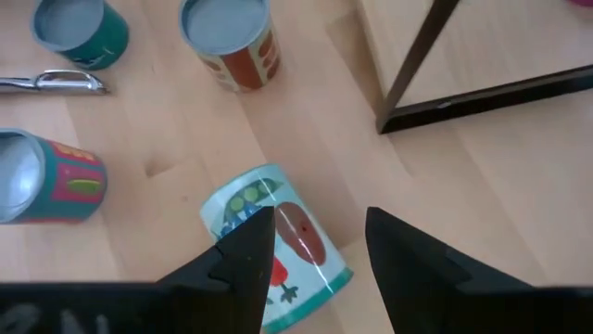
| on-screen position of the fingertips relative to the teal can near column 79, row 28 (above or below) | Below. |
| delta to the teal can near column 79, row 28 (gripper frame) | Left: 19.1 centimeters, up: 7.7 centimeters, forward: 17.6 centimeters. |
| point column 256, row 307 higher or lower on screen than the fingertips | Lower. |
